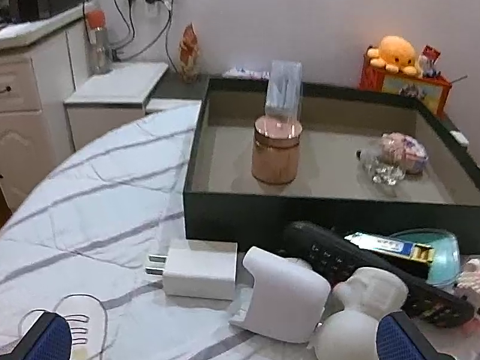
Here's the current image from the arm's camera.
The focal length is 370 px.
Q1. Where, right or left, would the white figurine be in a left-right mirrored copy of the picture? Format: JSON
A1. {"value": "left"}

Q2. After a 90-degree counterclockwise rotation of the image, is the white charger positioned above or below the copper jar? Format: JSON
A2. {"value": "below"}

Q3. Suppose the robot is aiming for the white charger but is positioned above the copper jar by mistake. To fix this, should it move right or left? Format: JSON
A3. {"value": "left"}

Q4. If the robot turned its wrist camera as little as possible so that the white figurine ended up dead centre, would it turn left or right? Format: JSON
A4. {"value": "right"}

